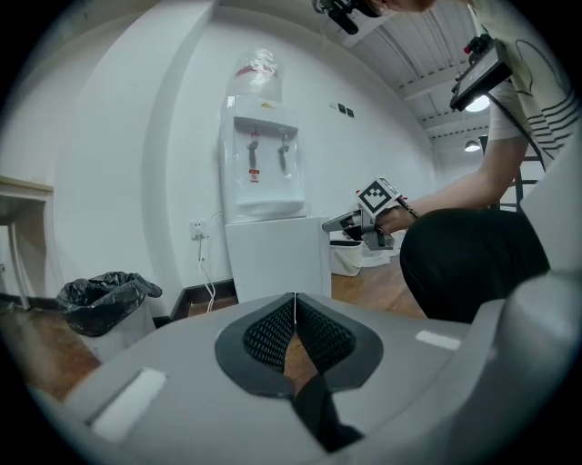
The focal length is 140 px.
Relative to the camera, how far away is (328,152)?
929mm

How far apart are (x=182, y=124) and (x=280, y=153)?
1.901ft

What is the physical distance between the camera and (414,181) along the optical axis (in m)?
1.838

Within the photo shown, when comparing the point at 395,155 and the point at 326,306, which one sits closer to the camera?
the point at 326,306

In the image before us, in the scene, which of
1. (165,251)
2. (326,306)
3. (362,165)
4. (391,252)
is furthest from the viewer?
(362,165)

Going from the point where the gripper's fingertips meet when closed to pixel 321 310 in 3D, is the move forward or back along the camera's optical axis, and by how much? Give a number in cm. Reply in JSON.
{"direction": "back", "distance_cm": 3.0}

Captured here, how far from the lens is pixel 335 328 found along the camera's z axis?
66mm

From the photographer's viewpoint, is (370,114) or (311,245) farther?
(370,114)

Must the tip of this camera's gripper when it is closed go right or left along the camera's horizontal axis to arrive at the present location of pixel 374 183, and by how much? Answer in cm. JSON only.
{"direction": "right", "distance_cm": 16.9}

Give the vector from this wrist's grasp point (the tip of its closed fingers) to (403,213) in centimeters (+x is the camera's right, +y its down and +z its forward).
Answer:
(25.3, -9.3, 16.1)

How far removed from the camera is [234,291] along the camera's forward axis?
66.7 centimetres

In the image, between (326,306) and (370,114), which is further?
(370,114)

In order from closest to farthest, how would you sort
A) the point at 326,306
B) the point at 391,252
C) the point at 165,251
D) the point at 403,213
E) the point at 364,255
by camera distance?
1. the point at 326,306
2. the point at 403,213
3. the point at 165,251
4. the point at 364,255
5. the point at 391,252

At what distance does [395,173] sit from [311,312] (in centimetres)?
204.8

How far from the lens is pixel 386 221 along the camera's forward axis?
28.2cm

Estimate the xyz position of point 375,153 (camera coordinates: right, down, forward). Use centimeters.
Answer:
(87.9, -83.0, 121.8)

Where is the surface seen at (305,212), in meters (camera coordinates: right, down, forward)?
(0.046, -0.069, 0.497)

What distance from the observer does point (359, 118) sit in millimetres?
1101

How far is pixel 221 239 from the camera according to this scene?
641mm

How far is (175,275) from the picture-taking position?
510 mm

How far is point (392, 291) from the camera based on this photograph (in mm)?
552

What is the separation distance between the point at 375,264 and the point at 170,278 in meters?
1.148

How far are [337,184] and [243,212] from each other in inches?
32.57

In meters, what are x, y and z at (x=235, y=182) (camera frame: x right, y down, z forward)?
(-0.169, -0.146, 0.381)

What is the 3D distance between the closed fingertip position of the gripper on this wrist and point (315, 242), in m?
0.268

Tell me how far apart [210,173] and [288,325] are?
732mm

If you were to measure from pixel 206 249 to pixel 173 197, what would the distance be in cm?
29.9
